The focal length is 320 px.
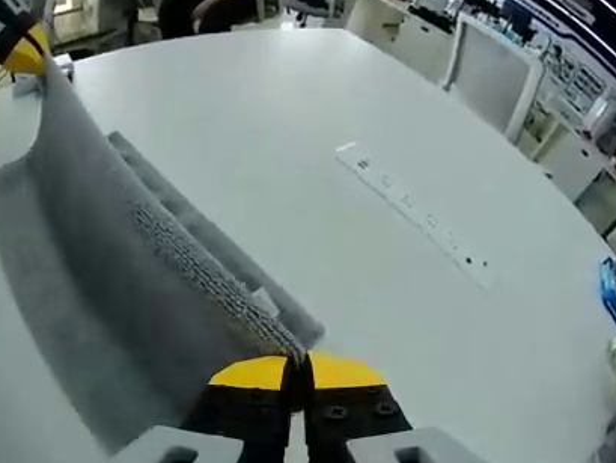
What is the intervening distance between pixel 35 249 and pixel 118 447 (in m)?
0.188

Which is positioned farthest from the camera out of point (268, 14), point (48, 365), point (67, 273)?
point (268, 14)

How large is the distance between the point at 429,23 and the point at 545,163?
1.426 m

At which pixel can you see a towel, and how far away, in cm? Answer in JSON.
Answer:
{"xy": [91, 252], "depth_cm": 18.1}

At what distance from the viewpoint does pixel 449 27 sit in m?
2.040

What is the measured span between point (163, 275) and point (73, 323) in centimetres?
12.9

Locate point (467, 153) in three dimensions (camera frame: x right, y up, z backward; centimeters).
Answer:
(33.5, 15.8, -59.2)

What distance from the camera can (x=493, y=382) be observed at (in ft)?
0.925

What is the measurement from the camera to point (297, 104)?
0.493 metres

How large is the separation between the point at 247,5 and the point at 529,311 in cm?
191.5

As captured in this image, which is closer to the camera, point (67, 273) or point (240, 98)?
point (67, 273)

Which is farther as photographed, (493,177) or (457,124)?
(457,124)

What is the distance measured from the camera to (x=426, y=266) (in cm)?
35.6

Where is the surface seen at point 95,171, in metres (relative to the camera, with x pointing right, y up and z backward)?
(-0.129, 0.035, -0.161)

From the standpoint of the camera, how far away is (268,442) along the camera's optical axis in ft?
0.209

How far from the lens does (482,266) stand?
389 millimetres

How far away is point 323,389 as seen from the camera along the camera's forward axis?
8.7 centimetres

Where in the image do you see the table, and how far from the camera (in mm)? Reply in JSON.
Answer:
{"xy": [392, 297], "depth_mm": 314}

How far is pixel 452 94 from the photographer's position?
1131mm
